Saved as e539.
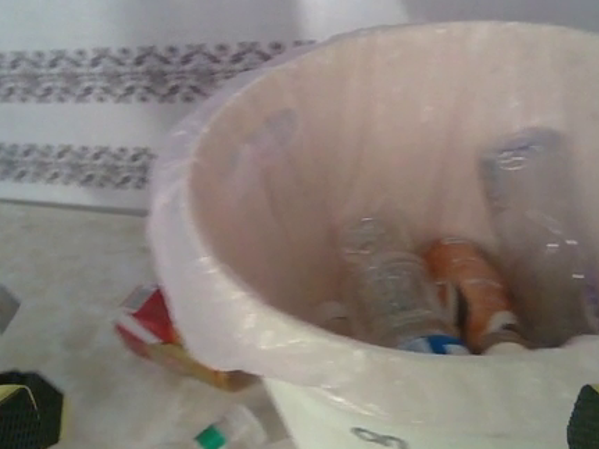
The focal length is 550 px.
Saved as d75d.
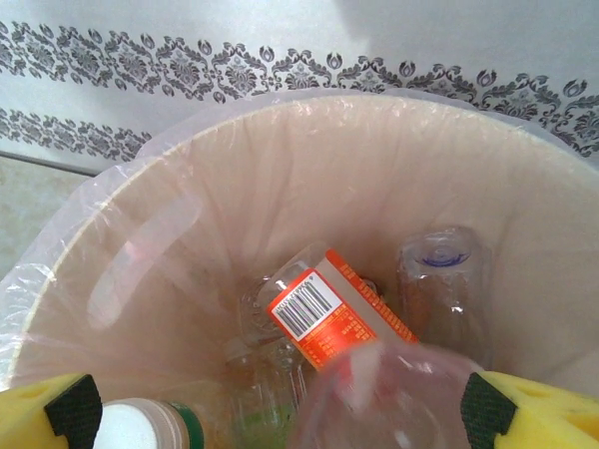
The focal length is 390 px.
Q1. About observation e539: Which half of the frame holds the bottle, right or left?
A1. Right.

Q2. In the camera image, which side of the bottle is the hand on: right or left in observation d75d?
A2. Left.

